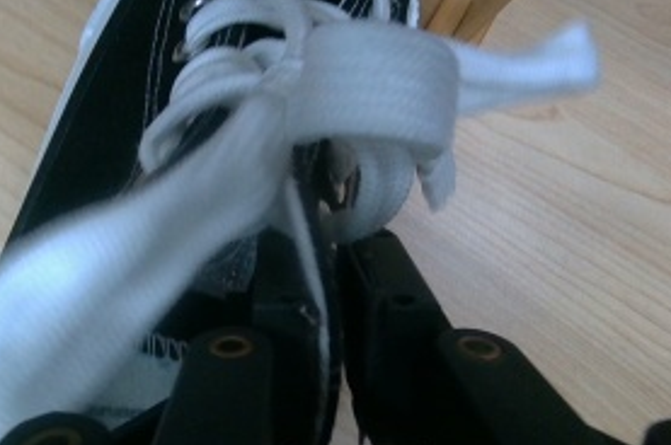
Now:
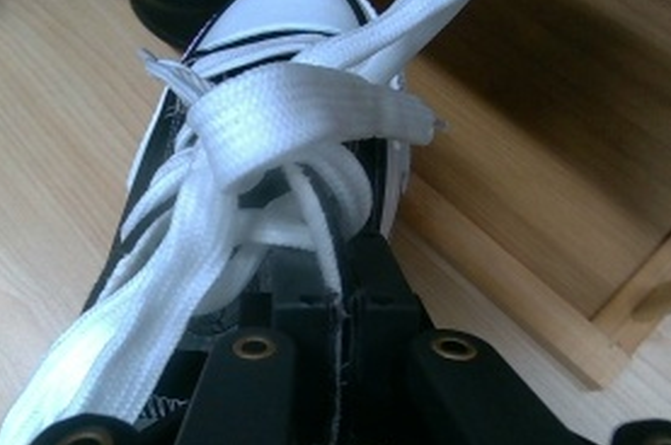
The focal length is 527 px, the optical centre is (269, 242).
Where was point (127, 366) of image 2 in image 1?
moved
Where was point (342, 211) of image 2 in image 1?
moved
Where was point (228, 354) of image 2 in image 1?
on the gripper
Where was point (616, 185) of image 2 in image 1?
out of view
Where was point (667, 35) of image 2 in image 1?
out of view
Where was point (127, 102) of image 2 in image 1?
out of view
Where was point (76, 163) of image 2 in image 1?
out of view
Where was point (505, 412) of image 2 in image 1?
on the gripper
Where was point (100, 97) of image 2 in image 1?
out of view
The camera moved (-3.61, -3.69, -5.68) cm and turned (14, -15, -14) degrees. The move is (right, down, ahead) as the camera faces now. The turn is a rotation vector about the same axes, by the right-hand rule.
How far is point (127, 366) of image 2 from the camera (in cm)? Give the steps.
Match in image 1: it moved, so can't triangulate
Depth ≈ 9.6 cm
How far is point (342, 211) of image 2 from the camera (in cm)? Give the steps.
Match in image 1: it moved, so can't triangulate
Depth ≈ 11.2 cm
